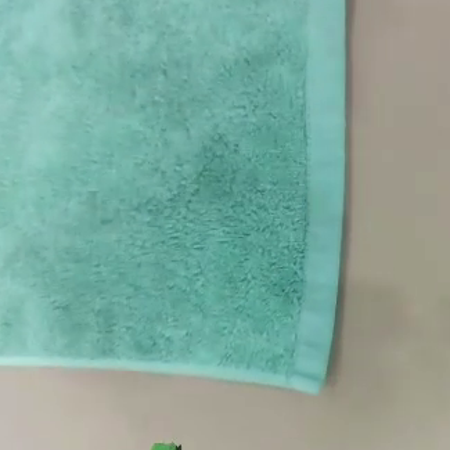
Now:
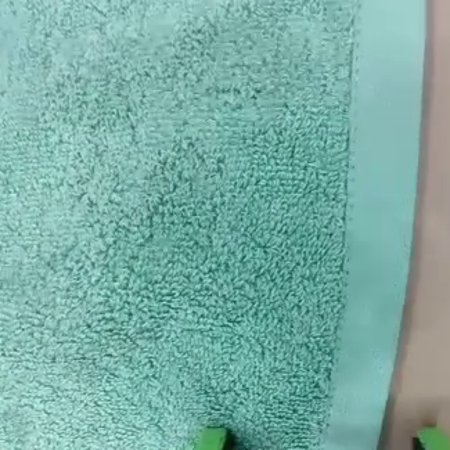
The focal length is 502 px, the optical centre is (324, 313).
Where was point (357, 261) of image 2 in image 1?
[314, 196]
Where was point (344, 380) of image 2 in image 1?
[311, 269]
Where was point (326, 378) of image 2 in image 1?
[300, 268]
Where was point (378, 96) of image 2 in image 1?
[319, 104]
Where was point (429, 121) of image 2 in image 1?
[348, 116]
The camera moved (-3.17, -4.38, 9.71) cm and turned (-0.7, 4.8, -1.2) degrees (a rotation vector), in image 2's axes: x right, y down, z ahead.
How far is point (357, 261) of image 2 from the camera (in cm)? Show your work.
Match in image 1: (314, 196)
Lens distortion: small
Corrected for the turn = (314, 196) rotated by (0.7, -4.8, 1.2) degrees = (274, 188)
Disparity in x = 274 − 357 = -83 px
Pixels from centre = 274 − 324 = -50 px
Depth = (focal length × move right − pixels from centre × move ahead) ÷ disparity = (502 × (-3.17) − (-50) × 9.71) ÷ (-83) = (-1591.34 − (-485.5)) ÷ (-83) = -1105.84 ÷ (-83) = 13.3 cm
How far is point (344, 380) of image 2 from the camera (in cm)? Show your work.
Match in image 1: (311, 269)
Lens distortion: small
Corrected for the turn = (311, 269) rotated by (0.7, -4.8, 1.2) degrees = (270, 262)
Disparity in y = 262 − 380 = -118 px
Pixels from centre = 262 − 313 = -51 px
Depth = (focal length × move down − pixels from centre × move ahead) ÷ disparity = (502 × (-4.38) − (-51) × 9.71) ÷ (-118) = (-2198.76 − (-495.21)) ÷ (-118) = -1703.55 ÷ (-118) = 14.4 cm
